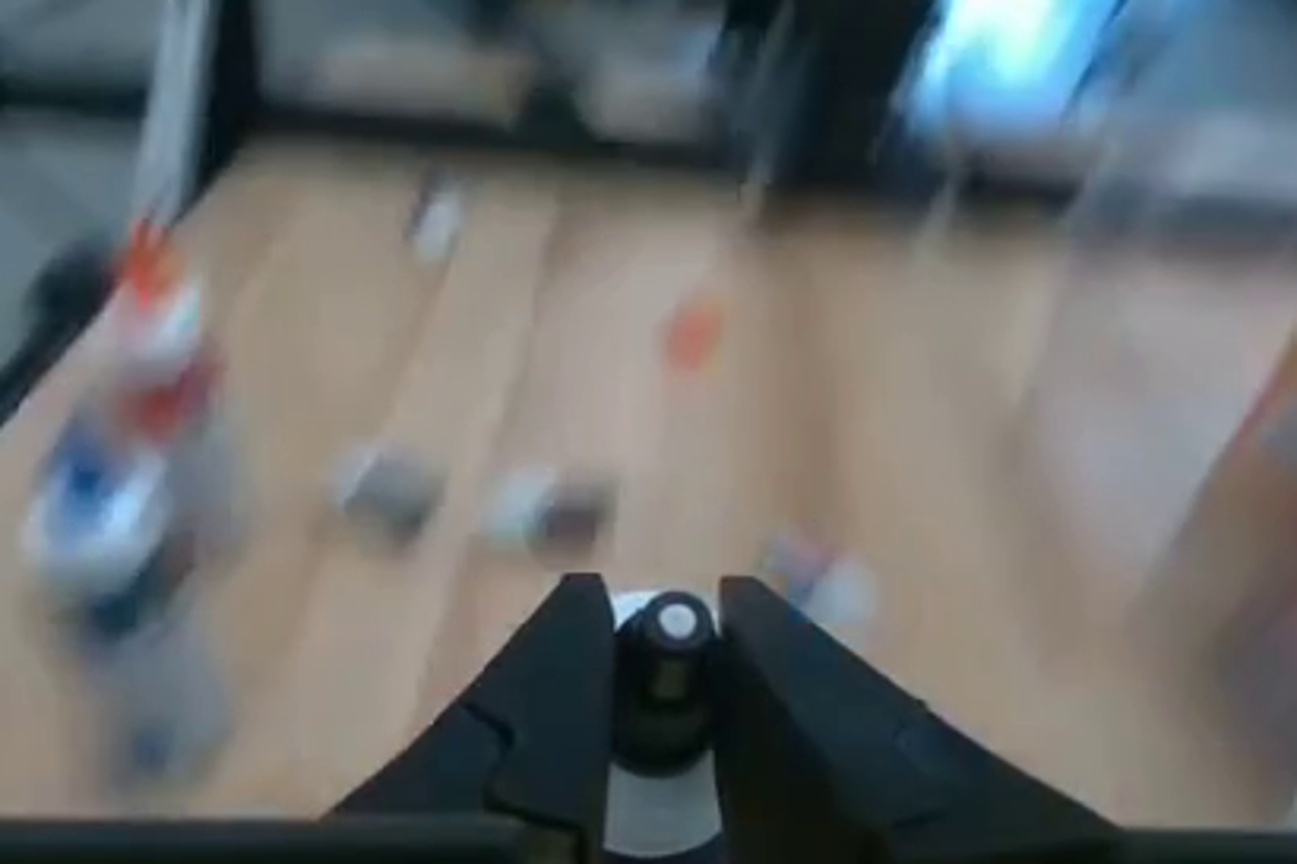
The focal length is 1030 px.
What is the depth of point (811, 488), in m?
0.403
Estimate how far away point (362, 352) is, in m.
0.459
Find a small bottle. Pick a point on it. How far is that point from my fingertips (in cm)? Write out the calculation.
Where the fingertips would meet: pixel (677, 614), depth: about 10.9 cm
Small bottle: pixel (102, 549), depth: about 24.2 cm
Ahead = object depth - fingertip depth = 24.2 - 10.9 = 13.3 cm
Right of the fingertips: about -12.3 cm
Down from the fingertips: about 0.7 cm
Total distance = sqrt(ahead^2 + right^2 + down^2) = sqrt(13.3^2 + (-12.3)^2 + 0.7^2) = 18.1 cm
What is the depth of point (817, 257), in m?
0.548
